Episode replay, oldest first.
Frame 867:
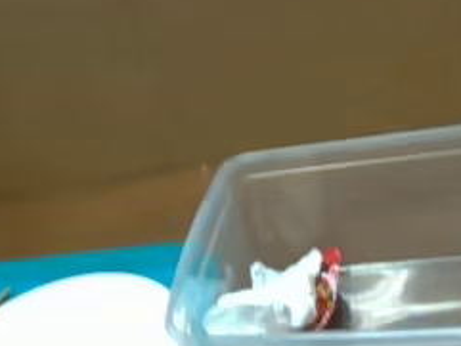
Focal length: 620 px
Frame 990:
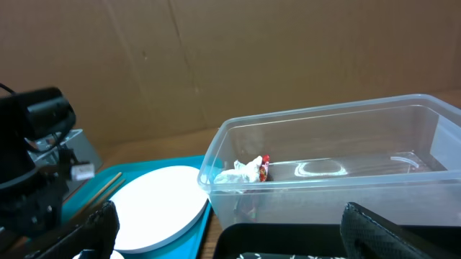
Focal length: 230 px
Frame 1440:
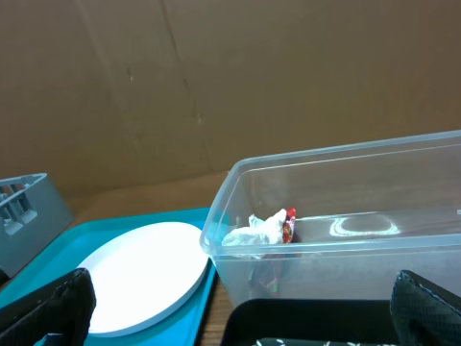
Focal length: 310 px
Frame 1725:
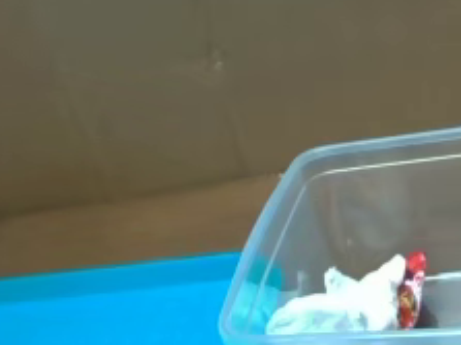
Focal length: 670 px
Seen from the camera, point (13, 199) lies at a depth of 72 cm.
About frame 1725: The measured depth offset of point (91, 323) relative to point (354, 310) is 14 cm.
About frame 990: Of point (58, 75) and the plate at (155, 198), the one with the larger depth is point (58, 75).
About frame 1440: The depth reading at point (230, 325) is 26 cm.
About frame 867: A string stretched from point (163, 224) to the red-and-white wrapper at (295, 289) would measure 21 cm.
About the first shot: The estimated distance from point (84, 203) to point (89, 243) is 8 cm.
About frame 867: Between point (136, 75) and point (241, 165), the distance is 23 cm.
